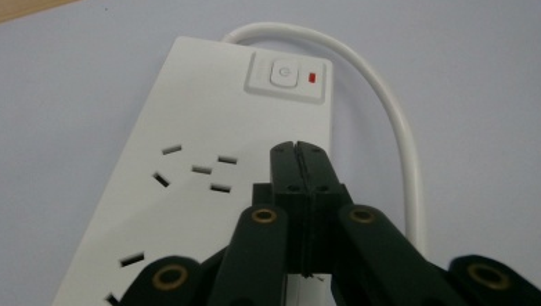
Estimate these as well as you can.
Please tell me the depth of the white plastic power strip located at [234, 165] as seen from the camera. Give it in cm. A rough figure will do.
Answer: 12 cm
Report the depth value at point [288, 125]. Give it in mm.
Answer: 135 mm
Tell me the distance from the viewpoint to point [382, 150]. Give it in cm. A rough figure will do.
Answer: 16 cm
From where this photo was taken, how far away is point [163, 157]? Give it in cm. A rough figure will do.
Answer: 12 cm
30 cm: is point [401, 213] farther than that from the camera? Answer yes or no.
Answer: no
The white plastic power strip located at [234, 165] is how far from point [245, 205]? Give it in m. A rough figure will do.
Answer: 0.02 m
